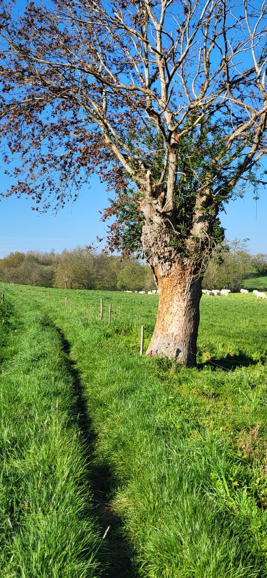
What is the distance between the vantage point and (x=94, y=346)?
41.3 feet

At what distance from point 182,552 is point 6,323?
47.1 feet

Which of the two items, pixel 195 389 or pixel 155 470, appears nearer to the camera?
pixel 155 470

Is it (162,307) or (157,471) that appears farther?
(162,307)

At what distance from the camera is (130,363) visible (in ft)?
33.8

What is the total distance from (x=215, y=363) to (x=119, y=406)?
243 inches

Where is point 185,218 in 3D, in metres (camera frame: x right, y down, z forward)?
(1.53, -2.06, 12.01)

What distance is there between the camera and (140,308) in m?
32.2

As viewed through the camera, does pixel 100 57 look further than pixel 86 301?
No

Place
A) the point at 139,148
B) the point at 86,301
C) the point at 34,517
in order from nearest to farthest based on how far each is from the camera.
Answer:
the point at 34,517 → the point at 139,148 → the point at 86,301

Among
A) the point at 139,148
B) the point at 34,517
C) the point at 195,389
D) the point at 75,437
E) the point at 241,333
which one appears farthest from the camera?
the point at 241,333

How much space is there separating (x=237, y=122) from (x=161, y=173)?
2680 millimetres

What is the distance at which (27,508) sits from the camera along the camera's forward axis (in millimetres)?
4041

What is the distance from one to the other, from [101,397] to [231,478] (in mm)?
3834

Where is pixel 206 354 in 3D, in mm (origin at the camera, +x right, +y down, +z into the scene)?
(2407, 2110, 14060)

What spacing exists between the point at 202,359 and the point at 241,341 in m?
4.11

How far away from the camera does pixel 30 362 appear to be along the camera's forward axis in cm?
1026

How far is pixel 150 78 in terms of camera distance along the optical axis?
11648 mm

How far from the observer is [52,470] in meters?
4.84

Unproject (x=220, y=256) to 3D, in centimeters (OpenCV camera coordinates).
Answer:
(248, -95, 1185)

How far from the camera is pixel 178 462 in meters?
5.33

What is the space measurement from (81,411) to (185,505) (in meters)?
4.18

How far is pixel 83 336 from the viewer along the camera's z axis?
46.7 feet
